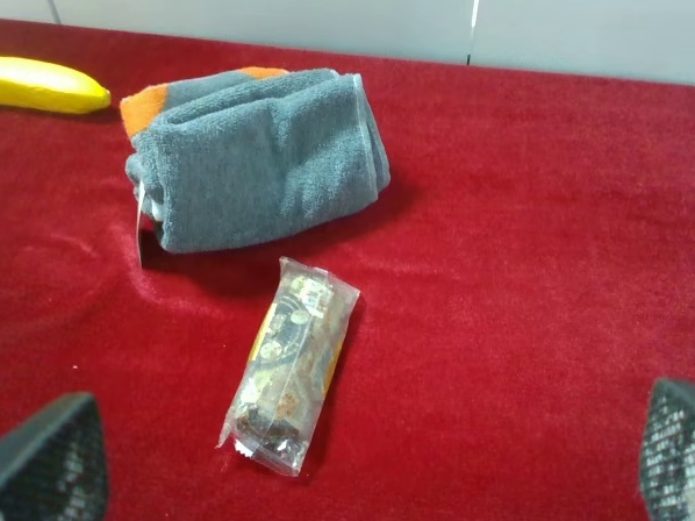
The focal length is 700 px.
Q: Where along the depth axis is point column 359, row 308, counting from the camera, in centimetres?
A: 47.1
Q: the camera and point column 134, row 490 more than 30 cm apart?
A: yes
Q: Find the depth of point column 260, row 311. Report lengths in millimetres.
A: 470
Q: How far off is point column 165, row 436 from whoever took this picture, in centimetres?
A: 41.2
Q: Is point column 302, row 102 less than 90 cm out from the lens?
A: yes
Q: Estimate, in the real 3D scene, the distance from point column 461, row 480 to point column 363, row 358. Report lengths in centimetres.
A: 9.6
